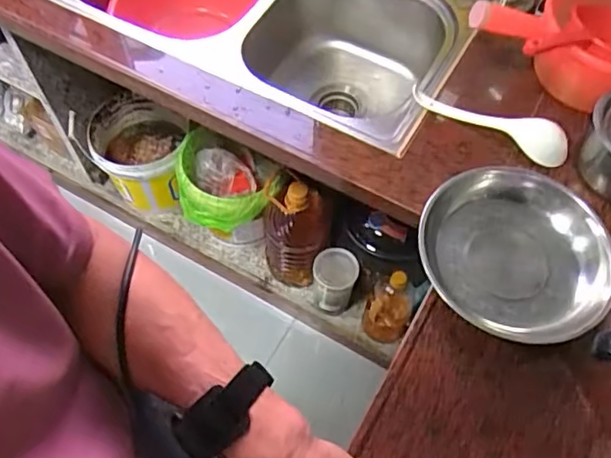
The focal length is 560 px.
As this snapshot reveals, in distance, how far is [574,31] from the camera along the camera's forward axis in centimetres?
79.0

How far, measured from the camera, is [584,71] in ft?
2.687

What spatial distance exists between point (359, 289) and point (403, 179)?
0.647m

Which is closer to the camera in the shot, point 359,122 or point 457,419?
point 457,419

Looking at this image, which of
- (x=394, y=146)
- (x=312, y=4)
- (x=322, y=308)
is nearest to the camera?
(x=394, y=146)

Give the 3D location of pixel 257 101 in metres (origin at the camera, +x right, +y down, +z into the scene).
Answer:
(-0.071, -0.188, 0.828)

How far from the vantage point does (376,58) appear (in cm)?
111.8

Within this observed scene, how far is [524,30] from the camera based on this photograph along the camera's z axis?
2.574 feet

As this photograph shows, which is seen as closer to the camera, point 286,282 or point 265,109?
point 265,109

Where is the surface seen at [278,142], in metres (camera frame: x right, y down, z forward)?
(-0.038, -0.122, 0.790)

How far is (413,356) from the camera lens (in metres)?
0.663

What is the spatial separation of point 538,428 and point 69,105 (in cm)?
117.5

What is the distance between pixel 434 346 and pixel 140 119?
1.126m

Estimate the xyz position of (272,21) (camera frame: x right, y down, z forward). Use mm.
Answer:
(-67, -419, 1139)

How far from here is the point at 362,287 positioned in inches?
54.17

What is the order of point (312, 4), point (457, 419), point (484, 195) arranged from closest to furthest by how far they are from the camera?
point (457, 419) → point (484, 195) → point (312, 4)

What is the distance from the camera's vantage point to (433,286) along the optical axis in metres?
0.688

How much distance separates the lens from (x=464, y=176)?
737mm

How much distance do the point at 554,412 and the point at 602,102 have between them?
1.380ft

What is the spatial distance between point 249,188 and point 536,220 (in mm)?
755

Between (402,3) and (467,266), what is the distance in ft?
1.819

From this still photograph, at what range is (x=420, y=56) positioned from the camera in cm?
108.5
